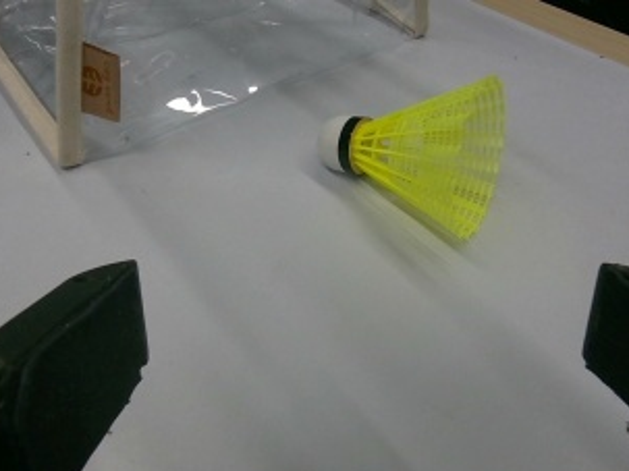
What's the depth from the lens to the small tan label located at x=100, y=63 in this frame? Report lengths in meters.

It's about 0.197 m away.

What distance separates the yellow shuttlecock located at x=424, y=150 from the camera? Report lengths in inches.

The camera is 6.9 in from the yellow shuttlecock located at x=424, y=150.

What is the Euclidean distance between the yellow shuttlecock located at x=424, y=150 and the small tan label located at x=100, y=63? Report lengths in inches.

They're about 5.7 in apart.

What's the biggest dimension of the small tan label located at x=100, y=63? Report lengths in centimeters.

I'd put the small tan label located at x=100, y=63 at 2.9 cm.

